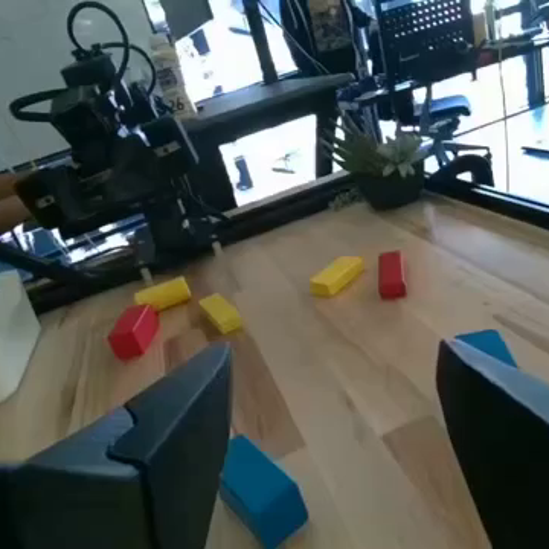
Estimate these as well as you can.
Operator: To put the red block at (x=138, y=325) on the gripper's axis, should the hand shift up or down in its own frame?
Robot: To aim directly at the red block at (x=138, y=325), the end effector must shift, in its own frame, down.
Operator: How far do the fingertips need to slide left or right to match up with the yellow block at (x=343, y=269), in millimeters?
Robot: 42 millimeters to the right, more or less.
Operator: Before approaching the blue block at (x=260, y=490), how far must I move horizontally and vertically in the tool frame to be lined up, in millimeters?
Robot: The gripper should go 29 millimeters to the left and 148 millimeters down.
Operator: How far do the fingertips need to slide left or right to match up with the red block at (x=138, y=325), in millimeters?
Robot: 172 millimeters to the left, more or less.
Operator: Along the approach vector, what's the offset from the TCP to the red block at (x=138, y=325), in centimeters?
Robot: Approx. 36.2 centimeters.
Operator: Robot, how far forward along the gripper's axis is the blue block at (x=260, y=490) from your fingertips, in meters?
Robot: 0.114 meters from the fingertips.
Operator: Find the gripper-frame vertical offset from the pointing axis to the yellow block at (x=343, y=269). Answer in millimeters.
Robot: Move the gripper 123 millimeters down.
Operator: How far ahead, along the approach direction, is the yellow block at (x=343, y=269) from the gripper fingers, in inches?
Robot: 15.9 inches along the approach axis.
